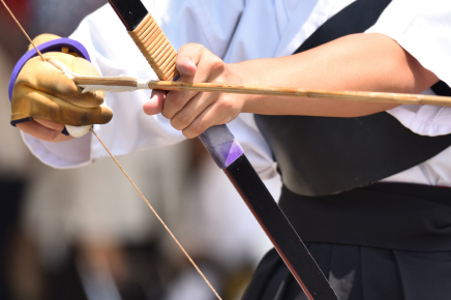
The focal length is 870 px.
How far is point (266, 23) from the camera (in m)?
1.331
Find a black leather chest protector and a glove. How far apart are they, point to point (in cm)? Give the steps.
Black leather chest protector: at (348, 139), depth ~ 122.7 cm
Glove: at (56, 91), depth ~ 106.0 cm
Gap in the image plane ~ 36.7 cm
Depth gap = 122.7 - 106.0 = 16.7 cm
Total distance = sqrt(gap in the image plane**2 + depth gap**2) = sqrt(36.7**2 + 16.7**2) = 40.3 cm
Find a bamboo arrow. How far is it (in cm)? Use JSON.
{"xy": [283, 92], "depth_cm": 92.3}
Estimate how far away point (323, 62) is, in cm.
105.5
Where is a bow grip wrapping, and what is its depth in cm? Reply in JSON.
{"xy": [168, 71], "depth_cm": 100.6}
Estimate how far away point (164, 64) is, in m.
1.006
